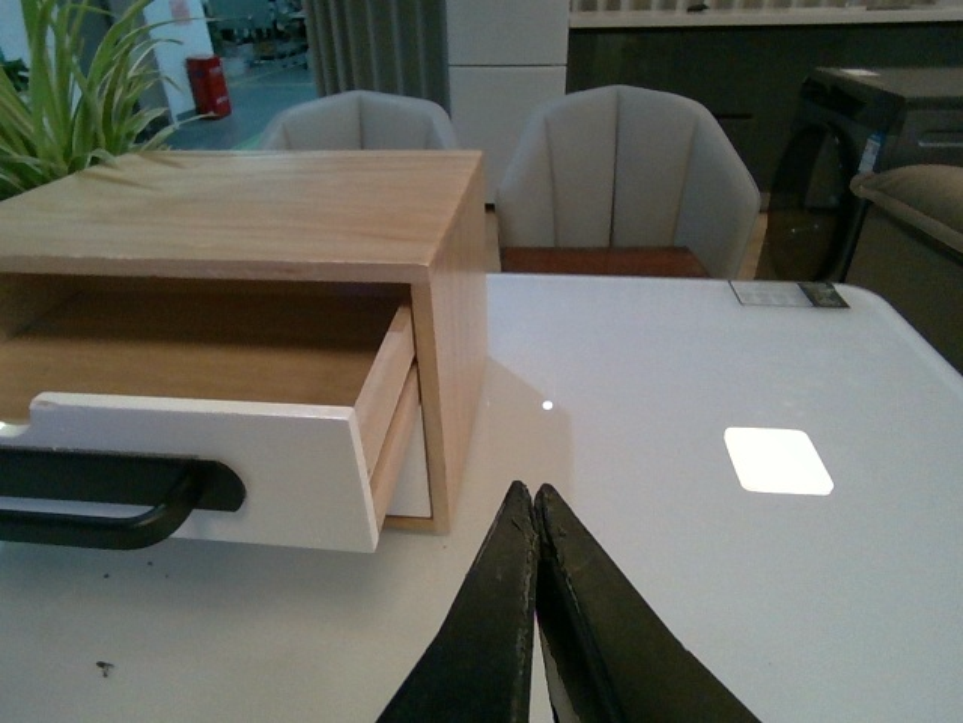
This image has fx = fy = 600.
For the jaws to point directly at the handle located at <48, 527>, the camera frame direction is down.
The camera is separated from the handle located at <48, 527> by two hundred thirty-nine millimetres.
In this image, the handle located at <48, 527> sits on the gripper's left.
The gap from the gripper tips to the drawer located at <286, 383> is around three hundred twelve millimetres.
